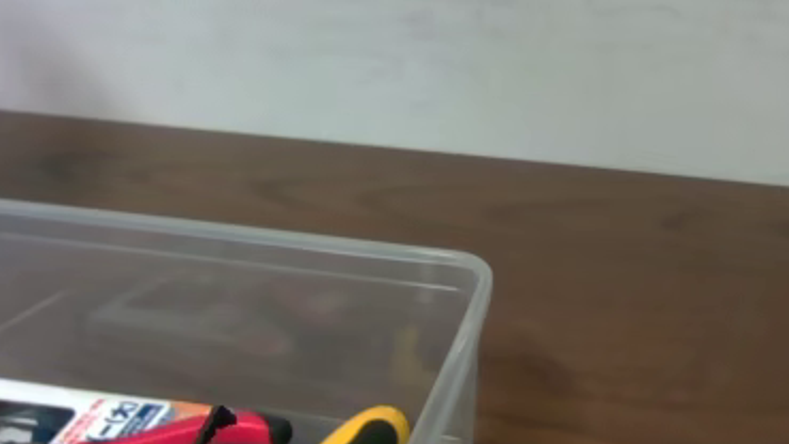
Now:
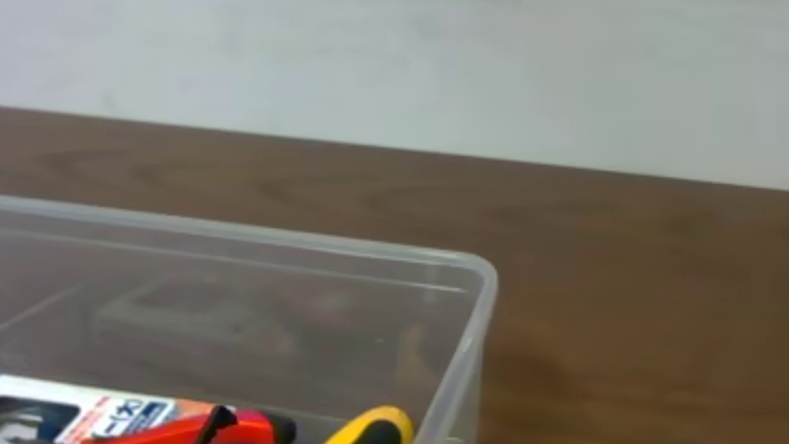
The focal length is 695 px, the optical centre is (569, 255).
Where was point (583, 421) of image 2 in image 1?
[580, 419]
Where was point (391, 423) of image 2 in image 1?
[387, 423]
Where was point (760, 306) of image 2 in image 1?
[756, 302]
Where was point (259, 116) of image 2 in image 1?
[253, 117]
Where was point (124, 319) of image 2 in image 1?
[119, 321]
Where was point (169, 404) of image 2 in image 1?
[165, 406]
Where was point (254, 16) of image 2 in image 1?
[248, 16]
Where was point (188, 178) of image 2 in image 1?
[183, 179]
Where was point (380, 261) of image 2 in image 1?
[374, 260]
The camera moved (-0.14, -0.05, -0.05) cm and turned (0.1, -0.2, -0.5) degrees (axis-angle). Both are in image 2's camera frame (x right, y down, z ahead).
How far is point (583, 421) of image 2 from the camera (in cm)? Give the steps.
In image 1: (580, 419)
Lens distortion: small
With the camera's turn undone = (580, 419) rotated by (-0.1, 0.2, 0.5) degrees = (581, 420)
Shift in x = 581 - 583 = -2 px, too small to triangulate
Depth ≈ 34.9 cm
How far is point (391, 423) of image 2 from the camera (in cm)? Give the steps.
In image 1: (387, 423)
Lens distortion: small
With the camera's turn undone = (387, 423) rotated by (-0.1, 0.2, 0.5) degrees = (388, 423)
Shift in x = 388 - 391 = -3 px, too small to triangulate
Depth ≈ 30.0 cm
